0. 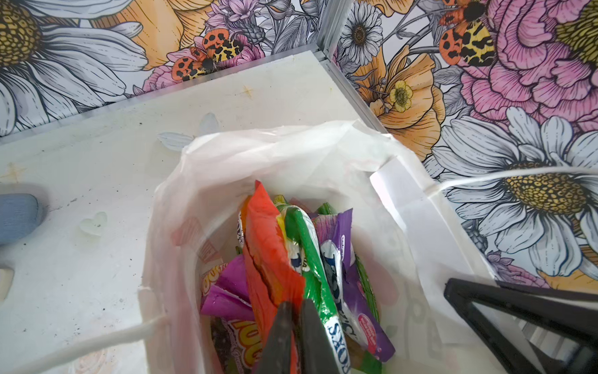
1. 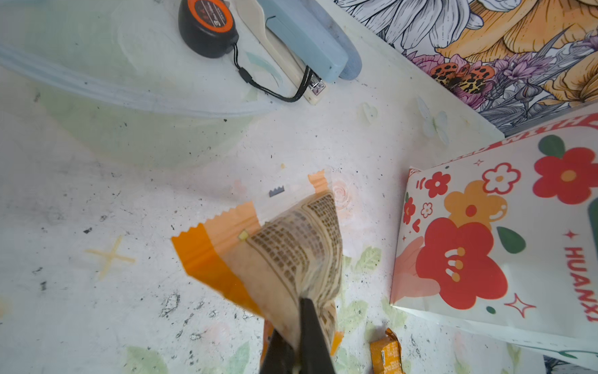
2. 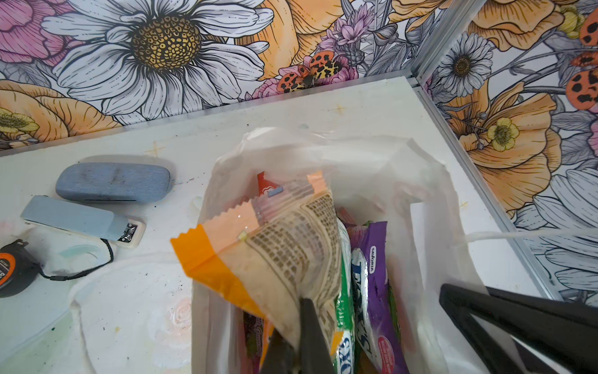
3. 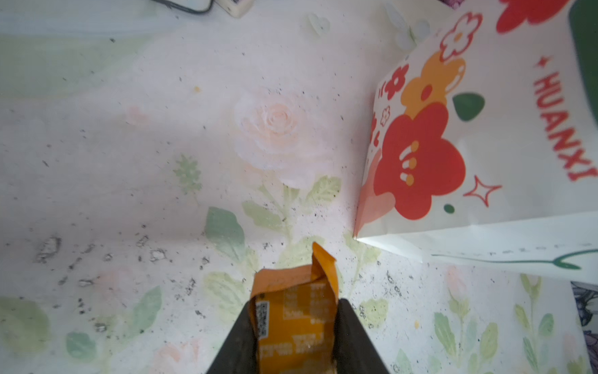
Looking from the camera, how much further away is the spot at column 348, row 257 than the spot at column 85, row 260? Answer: Around 8.5 centimetres
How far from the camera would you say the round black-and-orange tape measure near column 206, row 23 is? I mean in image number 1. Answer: Around 22.5 centimetres
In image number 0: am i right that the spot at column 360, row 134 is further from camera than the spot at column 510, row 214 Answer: No
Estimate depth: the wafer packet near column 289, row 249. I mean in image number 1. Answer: Around 8.9 centimetres
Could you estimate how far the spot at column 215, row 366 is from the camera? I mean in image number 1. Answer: Around 20.0 centimetres
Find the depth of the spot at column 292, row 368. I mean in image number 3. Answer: Around 7.9 centimetres
